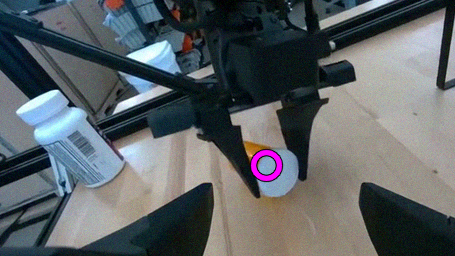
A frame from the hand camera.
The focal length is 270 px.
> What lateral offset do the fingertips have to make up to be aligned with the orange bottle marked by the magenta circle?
0.5 centimetres to the left
